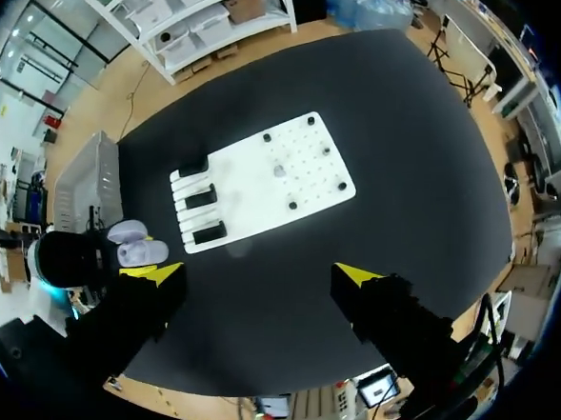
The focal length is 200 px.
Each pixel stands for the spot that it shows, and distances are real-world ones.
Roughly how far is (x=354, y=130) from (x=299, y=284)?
26.6 cm

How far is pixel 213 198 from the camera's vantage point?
304 millimetres

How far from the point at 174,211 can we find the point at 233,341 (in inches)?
10.37

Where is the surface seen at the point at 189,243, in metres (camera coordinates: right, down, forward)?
(-0.158, 0.060, 0.322)

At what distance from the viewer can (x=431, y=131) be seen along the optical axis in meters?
0.28

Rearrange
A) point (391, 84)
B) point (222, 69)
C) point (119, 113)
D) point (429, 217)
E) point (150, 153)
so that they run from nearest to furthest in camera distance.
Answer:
1. point (429, 217)
2. point (391, 84)
3. point (150, 153)
4. point (222, 69)
5. point (119, 113)

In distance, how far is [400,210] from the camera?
285 millimetres

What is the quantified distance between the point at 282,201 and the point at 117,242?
23.1 cm

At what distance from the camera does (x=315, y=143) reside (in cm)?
31.0

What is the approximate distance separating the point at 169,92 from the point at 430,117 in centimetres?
181.1

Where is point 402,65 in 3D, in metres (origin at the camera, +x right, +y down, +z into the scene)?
(0.286, -0.318, 0.303)

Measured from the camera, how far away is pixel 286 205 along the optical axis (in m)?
0.31

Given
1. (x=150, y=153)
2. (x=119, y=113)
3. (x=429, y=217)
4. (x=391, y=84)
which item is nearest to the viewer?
(x=429, y=217)

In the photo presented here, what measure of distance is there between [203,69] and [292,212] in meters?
1.66

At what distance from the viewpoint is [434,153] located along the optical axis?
0.28 meters

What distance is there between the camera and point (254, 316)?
301mm

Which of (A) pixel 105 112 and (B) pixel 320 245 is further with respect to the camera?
(A) pixel 105 112

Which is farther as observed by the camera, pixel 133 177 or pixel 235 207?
pixel 133 177

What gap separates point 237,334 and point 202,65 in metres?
1.77

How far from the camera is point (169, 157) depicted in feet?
1.16

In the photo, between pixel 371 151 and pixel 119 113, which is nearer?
pixel 371 151

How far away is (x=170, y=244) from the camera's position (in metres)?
0.33

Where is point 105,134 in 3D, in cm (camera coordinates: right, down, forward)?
(-43.8, -18.2, 33.5)
